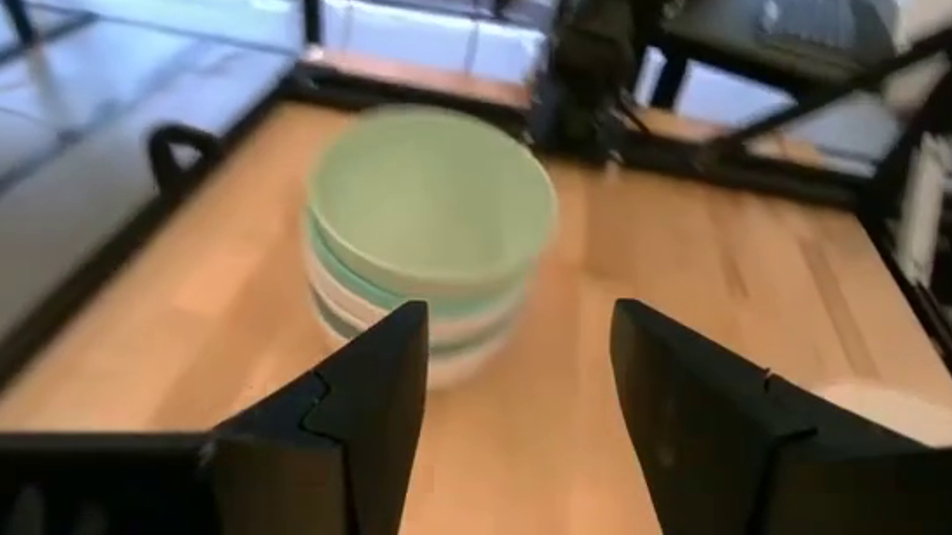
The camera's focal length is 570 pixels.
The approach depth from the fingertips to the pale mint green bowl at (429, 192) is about 296 mm.
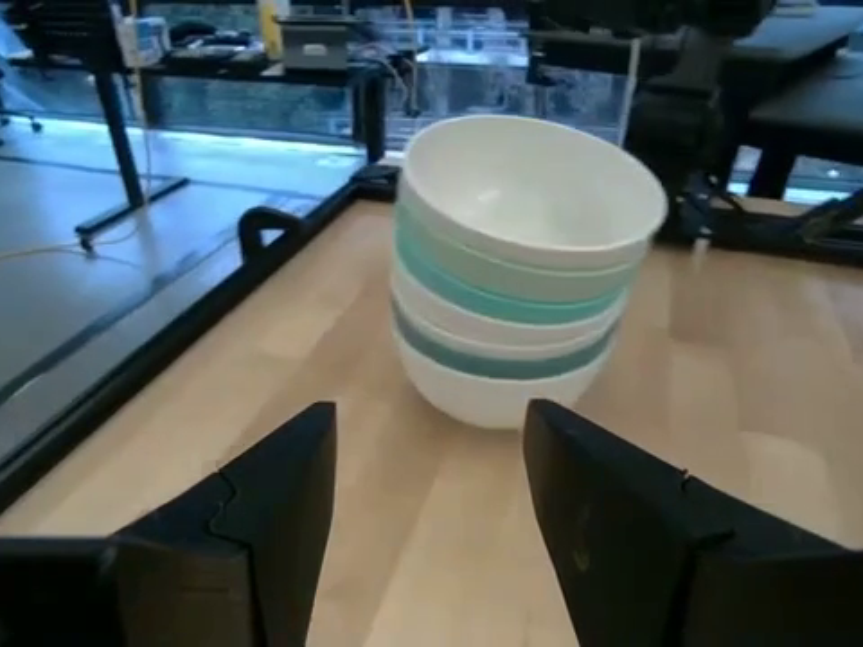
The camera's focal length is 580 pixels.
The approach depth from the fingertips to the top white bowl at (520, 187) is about 294 mm.
